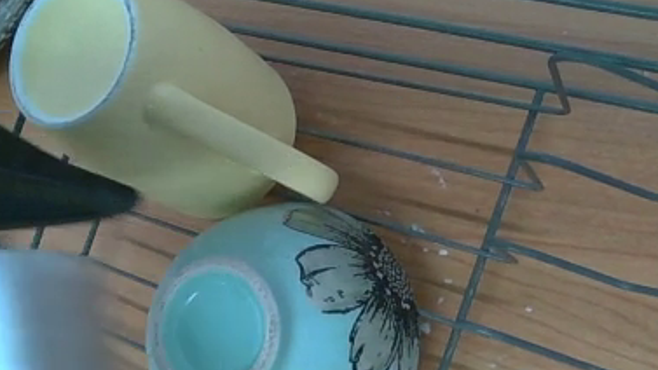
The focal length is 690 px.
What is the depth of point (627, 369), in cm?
26.3
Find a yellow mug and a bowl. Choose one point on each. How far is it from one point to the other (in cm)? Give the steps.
Yellow mug: pixel (157, 102), depth ≈ 23.1 cm
Bowl: pixel (285, 316), depth ≈ 24.0 cm
Offset across the image ≈ 8.5 cm
Depth offset = 24.0 − 23.1 = 0.9 cm
Total distance = √(offset across the image² + depth offset²) = √(8.5² + 0.9²) = 8.5 cm
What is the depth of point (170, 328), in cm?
25.3
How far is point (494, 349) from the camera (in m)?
0.284
